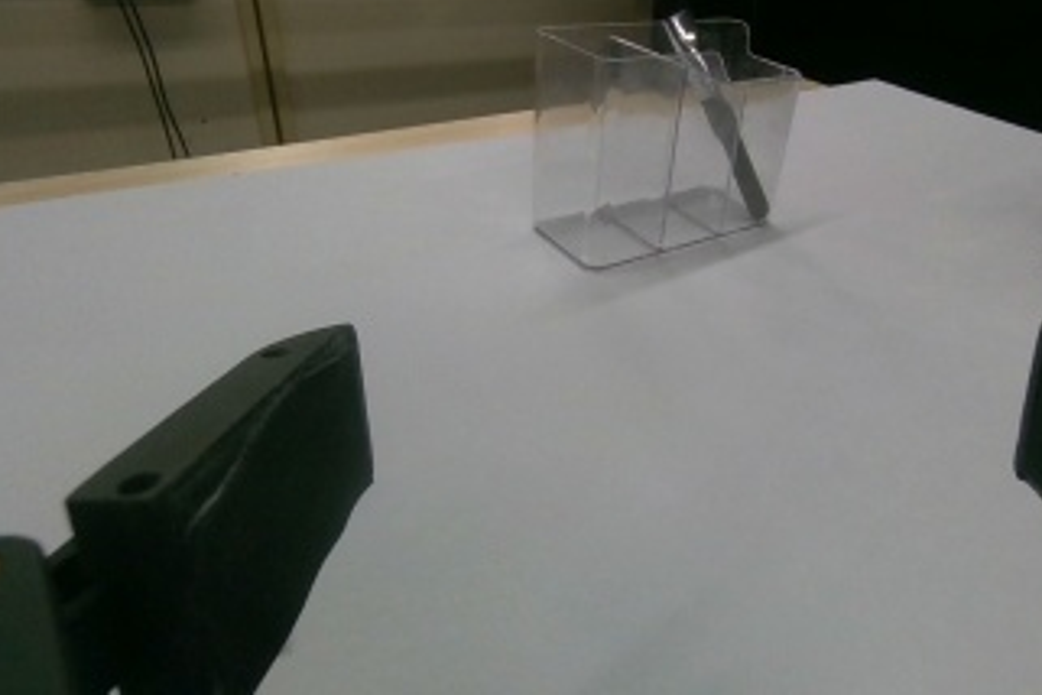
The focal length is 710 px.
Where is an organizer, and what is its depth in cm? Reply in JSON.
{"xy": [660, 134], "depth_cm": 32.1}
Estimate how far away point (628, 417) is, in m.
0.26
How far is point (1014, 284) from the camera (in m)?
0.37
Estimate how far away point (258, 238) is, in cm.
33.9
